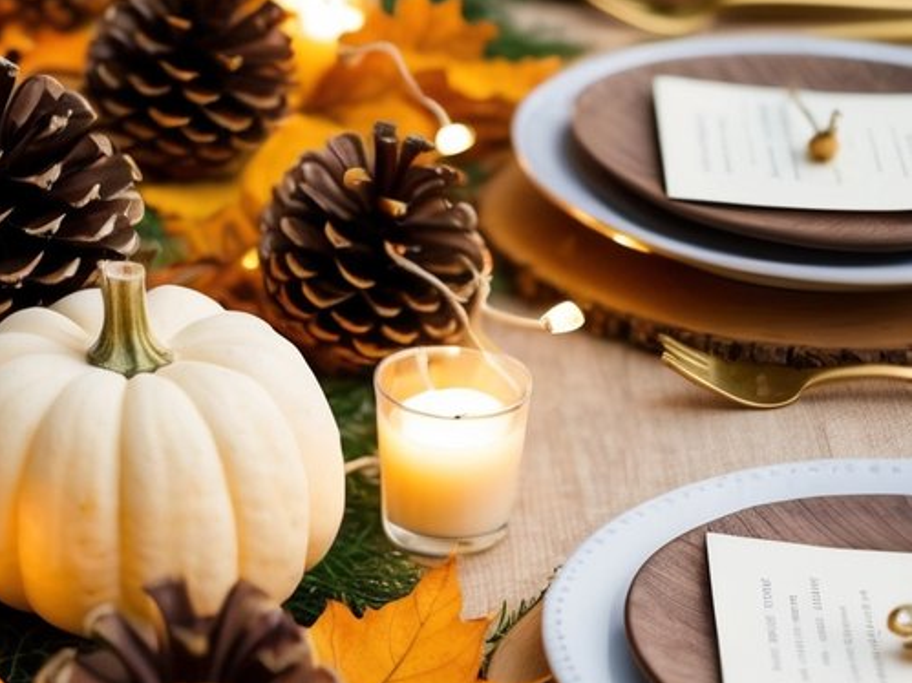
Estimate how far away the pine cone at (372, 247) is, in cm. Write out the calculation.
Opposite edges: (374, 126), (372, 370)
Real span ≈ 11.7 cm
Apparent span = √((374 − 372)² + (370 − 126)²) = 244 px
Focal length ≈ 2460 px
Depth = focal length × real span / apparent span = 2460 × 11.7 / 244 = 118.0 cm
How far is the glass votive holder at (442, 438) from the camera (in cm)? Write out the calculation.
Opposite edges: (449, 344), (449, 558)
Real span ≈ 9.5 cm
Apparent span = 558 − 344 = 214 px
Depth = focal length × real span / apparent span = 2460 × 9.5 / 214 = 109.2 cm
